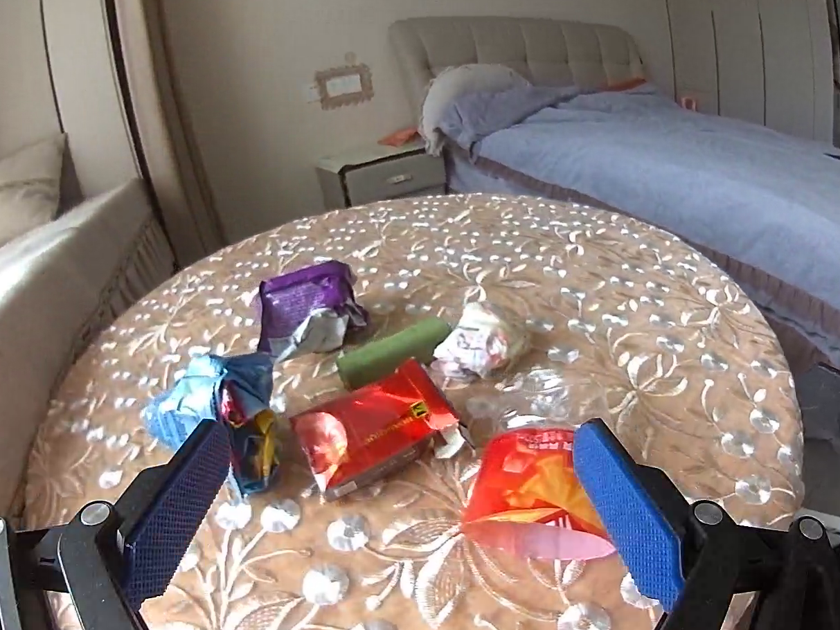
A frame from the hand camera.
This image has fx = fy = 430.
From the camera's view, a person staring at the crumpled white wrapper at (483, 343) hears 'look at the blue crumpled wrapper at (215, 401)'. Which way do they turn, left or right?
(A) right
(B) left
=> B
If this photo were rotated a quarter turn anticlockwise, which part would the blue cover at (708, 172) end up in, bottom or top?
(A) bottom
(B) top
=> B
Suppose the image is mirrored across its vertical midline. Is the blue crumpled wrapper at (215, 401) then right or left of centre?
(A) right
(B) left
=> A
